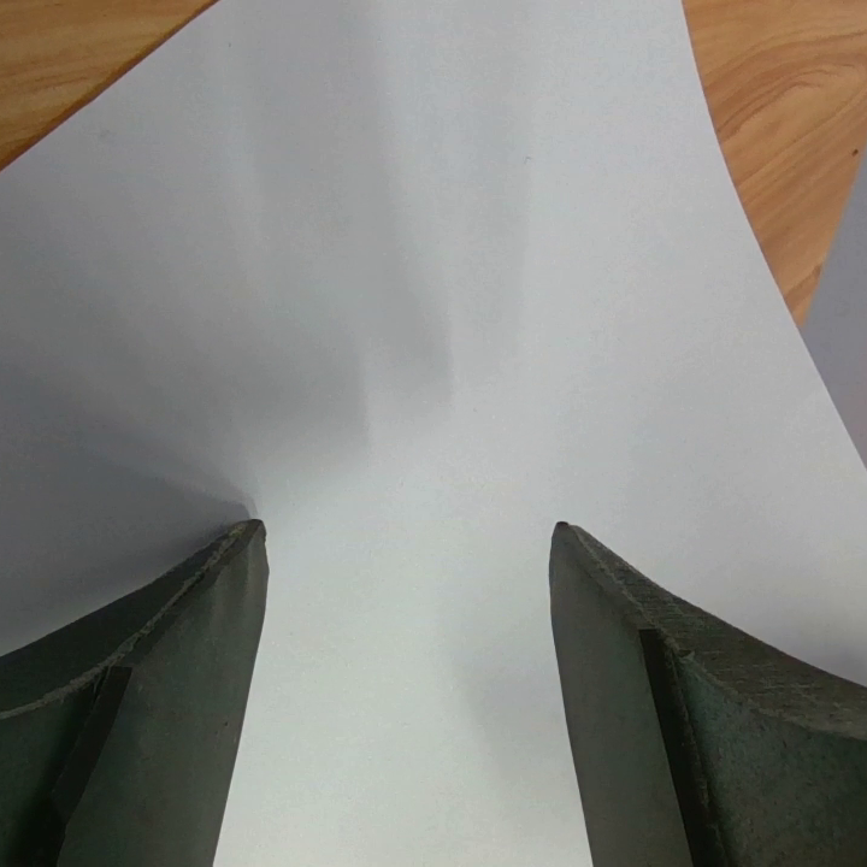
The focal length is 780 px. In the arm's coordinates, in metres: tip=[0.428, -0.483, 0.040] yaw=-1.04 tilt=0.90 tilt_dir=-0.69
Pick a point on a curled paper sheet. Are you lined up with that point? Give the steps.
Curled paper sheet: pixel (355, 299)
Spot straight below the gripper: (323, 494)
Gap right in the image ≈ 0.009 m
Gap up in the image ≈ 0.041 m
Image right, in the arm's axes = (cos(yaw), sin(yaw)) = (cos(-1.04), sin(-1.04)) = (0.506, -0.862)
Image up, in the arm's axes = (-sin(yaw), cos(yaw)) = (0.862, 0.506)
Move = gap right × image right + gap up × image up = 0.009 × (0.506, -0.862) + 0.041 × (0.862, 0.506) = (0.040, 0.013) m
Goal = tip + move = (0.428, -0.483) + (0.040, 0.013) = (0.468, -0.470) m
Length of the move = √(0.040² + 0.013²) = 0.042 m
Lined up (within 0.02 m)? 0.042 ≥ 0.02, so no
